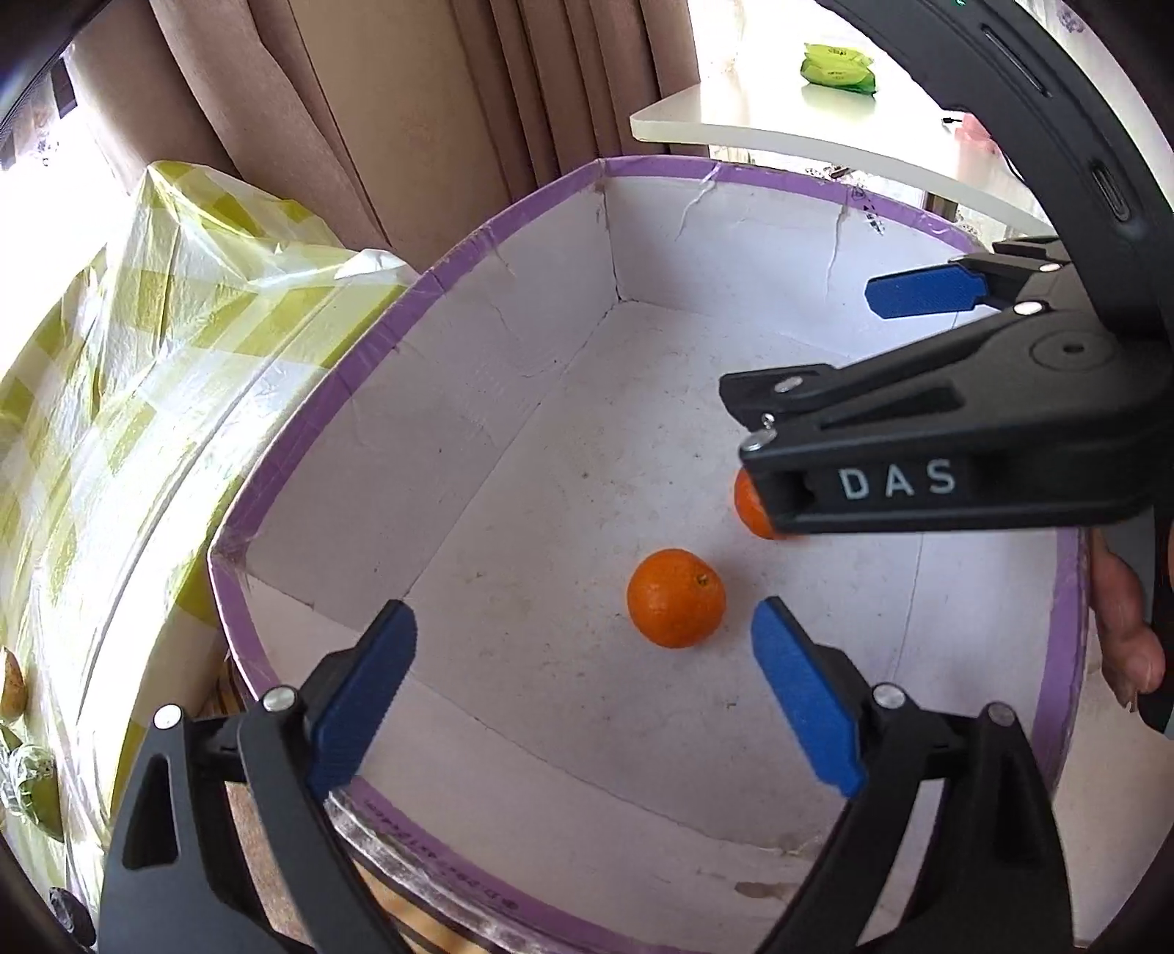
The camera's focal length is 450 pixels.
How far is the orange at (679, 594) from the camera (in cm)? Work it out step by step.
Actual size ≈ 3.7 cm
Edge pixels: (642, 633), (708, 566)
Size in the image = √((708 − 642)² + (633 − 566)²) = 94 px
Depth = focal length × actual size / size in the image = 450 × 3.7 / 94 = 17.7 cm
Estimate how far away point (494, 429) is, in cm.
24.8
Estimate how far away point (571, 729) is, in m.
0.175
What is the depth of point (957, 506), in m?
0.052
